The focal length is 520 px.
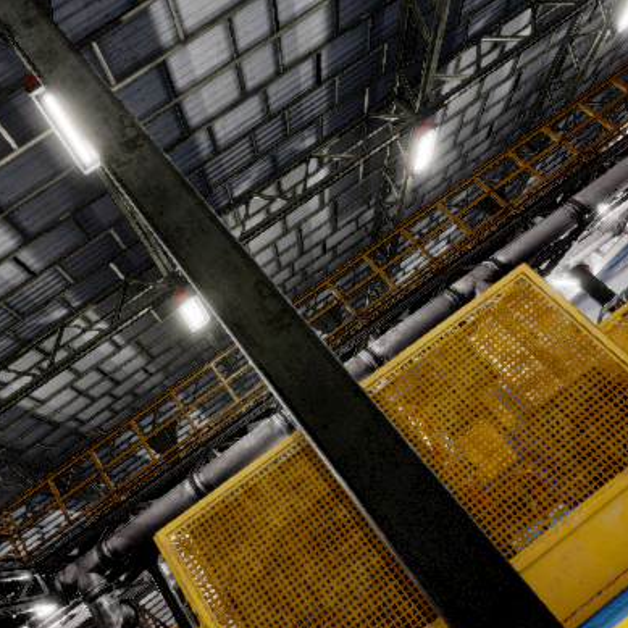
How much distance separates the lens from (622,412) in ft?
14.5

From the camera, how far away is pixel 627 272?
37.3m

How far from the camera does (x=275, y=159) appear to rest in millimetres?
12996

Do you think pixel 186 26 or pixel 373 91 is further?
pixel 373 91

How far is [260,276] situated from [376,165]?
14.1 metres

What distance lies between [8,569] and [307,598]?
699 centimetres

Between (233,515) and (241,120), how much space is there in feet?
30.3

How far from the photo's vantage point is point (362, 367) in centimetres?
976

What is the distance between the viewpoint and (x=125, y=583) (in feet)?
40.3

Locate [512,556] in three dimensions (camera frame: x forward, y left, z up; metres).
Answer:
(4.02, -1.43, -1.81)

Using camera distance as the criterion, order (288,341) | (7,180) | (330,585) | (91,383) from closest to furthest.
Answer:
(288,341)
(330,585)
(7,180)
(91,383)

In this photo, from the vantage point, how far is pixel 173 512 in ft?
28.9

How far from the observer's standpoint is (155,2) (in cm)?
810

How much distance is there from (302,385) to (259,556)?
6.05 feet

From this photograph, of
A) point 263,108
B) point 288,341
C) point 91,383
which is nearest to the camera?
point 288,341

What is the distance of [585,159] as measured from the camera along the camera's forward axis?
12.1 meters

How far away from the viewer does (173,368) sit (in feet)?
59.8

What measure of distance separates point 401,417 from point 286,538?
53.8 inches

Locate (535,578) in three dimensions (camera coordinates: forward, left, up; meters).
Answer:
(3.95, -1.57, -1.93)

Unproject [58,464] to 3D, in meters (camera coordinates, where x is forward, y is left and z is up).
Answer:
(17.94, 9.59, -5.64)

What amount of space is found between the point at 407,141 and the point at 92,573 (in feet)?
48.0

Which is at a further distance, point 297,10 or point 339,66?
point 339,66

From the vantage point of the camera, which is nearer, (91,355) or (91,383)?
(91,355)
